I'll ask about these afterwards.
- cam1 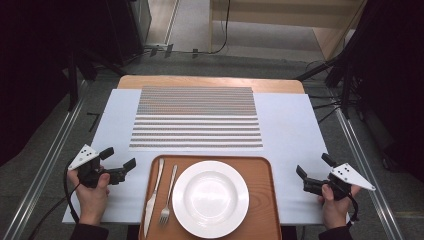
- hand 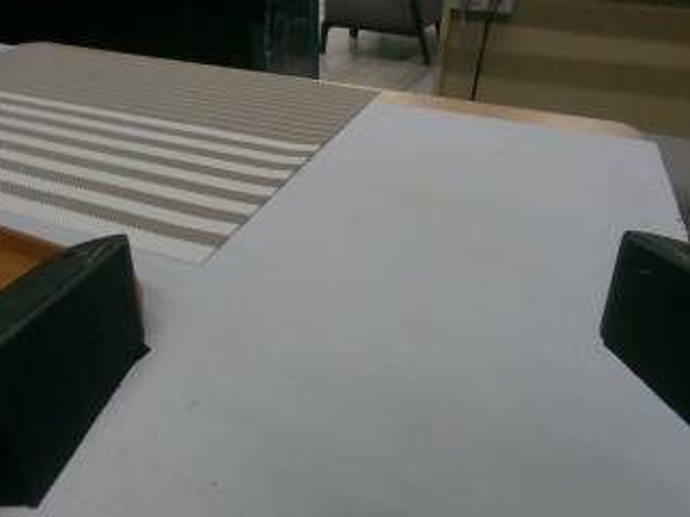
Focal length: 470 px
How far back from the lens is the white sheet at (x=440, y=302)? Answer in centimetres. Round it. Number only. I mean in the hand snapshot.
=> 21
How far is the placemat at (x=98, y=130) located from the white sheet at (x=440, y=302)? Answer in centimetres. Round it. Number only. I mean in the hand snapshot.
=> 30
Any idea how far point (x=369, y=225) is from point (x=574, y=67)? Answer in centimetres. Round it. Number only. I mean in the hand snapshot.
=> 136
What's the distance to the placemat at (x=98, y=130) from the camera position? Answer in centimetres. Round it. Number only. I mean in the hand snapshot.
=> 36
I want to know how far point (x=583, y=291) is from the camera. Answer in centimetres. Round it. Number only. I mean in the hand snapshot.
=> 22
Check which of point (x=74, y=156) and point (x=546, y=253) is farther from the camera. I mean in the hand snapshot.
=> point (x=74, y=156)
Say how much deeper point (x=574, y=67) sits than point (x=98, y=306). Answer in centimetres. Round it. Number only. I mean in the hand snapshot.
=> 126
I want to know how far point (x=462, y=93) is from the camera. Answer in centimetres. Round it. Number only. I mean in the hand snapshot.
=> 145
